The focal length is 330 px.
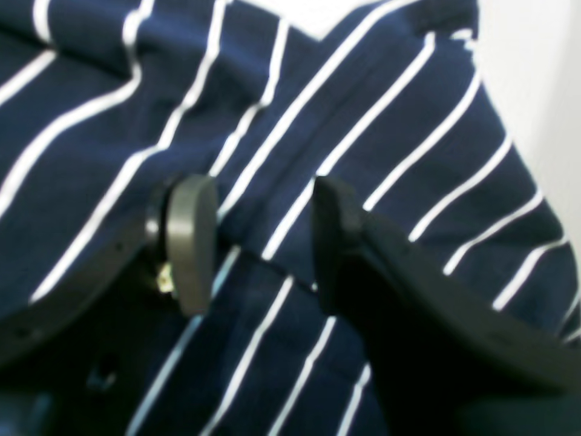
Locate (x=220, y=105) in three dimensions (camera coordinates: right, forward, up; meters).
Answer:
(-0.025, 0.117, 0.040)

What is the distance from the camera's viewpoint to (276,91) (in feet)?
0.40

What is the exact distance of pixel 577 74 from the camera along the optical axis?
224 millimetres

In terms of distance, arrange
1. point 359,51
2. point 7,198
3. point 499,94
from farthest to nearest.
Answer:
point 499,94 > point 359,51 > point 7,198

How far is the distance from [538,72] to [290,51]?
0.17 metres

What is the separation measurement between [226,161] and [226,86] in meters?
0.03

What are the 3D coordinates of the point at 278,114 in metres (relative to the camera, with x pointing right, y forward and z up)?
(-0.005, 0.121, 0.037)

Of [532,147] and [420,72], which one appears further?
[532,147]

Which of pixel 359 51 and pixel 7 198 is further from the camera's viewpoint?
pixel 359 51

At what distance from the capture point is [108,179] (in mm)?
102

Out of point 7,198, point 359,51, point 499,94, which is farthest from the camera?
point 499,94

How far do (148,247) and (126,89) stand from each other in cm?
6.1

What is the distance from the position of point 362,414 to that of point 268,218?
9.7cm

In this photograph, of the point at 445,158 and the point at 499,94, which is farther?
the point at 499,94

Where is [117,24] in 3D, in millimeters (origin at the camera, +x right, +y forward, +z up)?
(-58, 106, 65)

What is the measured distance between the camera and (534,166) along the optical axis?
0.20m

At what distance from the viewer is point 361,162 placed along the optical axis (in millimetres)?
131

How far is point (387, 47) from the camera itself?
0.447ft

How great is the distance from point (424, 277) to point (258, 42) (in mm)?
101

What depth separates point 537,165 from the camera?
20.3 cm

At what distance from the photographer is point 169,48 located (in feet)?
0.35

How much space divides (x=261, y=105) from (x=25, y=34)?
7.9 cm

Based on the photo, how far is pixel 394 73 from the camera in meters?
0.14
